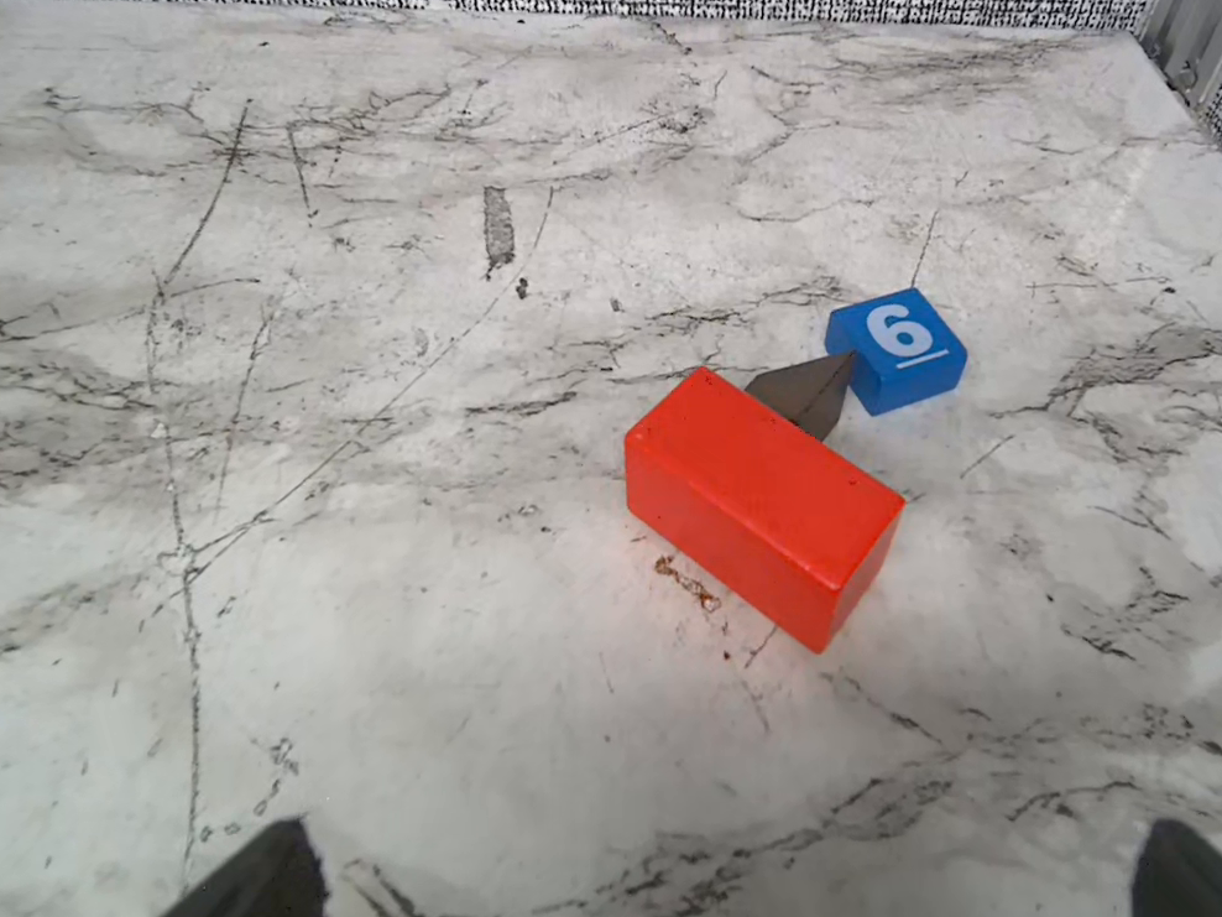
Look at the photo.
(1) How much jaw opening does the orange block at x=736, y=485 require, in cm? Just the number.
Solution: 3.8
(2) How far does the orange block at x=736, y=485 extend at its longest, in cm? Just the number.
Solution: 6.2
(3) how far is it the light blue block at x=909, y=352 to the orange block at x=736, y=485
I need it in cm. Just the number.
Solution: 7.8
